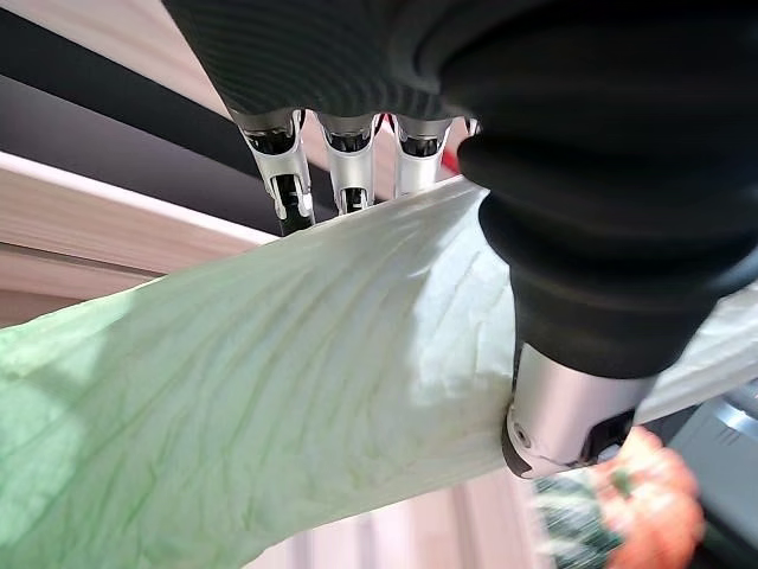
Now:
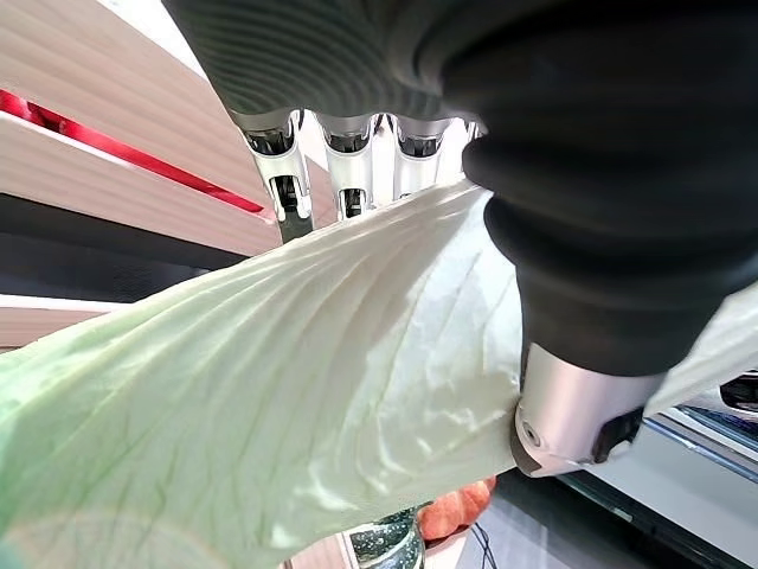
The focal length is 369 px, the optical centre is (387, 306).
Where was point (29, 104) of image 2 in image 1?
hidden
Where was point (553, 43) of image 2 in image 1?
on the gripper
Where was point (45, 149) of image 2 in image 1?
hidden
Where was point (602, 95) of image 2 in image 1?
on the gripper
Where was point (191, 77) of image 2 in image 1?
hidden
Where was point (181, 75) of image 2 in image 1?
hidden
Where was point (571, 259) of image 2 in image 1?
on the gripper
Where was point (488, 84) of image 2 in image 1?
on the gripper
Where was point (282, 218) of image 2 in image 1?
on the gripper
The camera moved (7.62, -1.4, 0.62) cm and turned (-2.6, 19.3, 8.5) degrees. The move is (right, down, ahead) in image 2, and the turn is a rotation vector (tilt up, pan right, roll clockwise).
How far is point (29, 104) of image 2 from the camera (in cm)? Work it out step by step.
In image 1: hidden, so can't triangulate
Depth ≈ 20.7 cm
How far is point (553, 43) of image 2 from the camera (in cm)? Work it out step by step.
In image 1: it moves with the camera, so can't triangulate
Depth ≈ 4.3 cm
